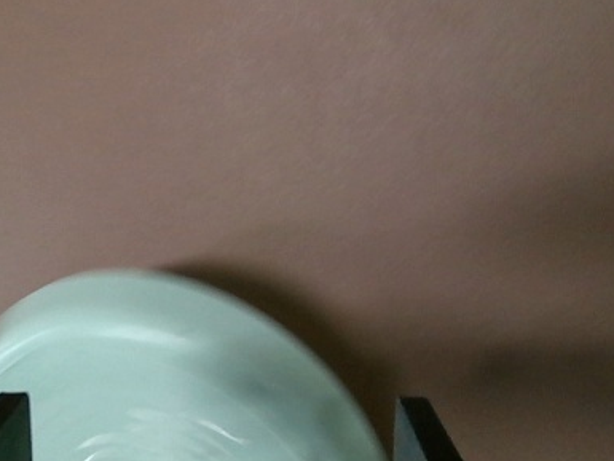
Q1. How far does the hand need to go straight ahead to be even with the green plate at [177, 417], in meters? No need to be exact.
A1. 0.07 m.

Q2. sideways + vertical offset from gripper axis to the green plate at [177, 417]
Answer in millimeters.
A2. 19 mm left / 38 mm down.

